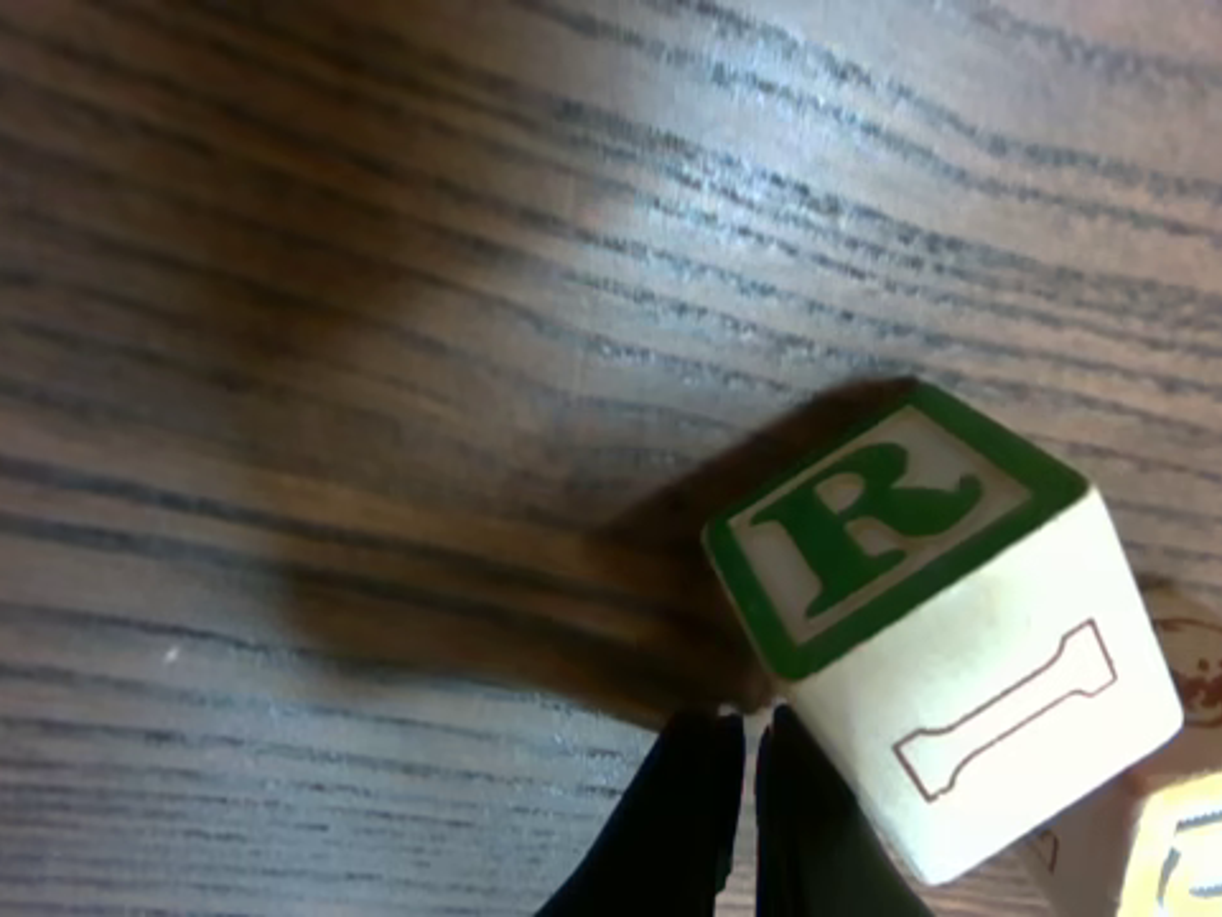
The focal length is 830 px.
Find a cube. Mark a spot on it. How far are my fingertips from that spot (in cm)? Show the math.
Where the fingertips would meet: pixel (709, 753), depth: about 9.5 cm
Cube: pixel (922, 569), depth: about 6.9 cm
Forward = object depth - fingertip depth = 6.9 - 9.5 = -2.6 cm
Right of the fingertips: about 1.8 cm
Down from the fingertips: about -2.5 cm
Total distance = sqrt(forward^2 + right^2 + down^2) = sqrt((-2.6)^2 + 1.8^2 + (-2.5)^2) = 4.0 cm
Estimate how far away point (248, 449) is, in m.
0.076
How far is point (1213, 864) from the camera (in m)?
0.087
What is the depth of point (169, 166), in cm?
6.6
